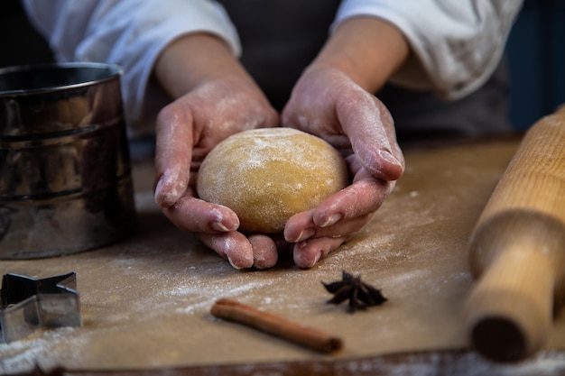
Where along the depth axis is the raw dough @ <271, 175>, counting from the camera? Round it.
73 centimetres.
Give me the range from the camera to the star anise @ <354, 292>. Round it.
65 centimetres.
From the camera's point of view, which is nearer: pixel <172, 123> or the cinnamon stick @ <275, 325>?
The cinnamon stick @ <275, 325>.
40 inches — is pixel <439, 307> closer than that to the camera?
Yes.
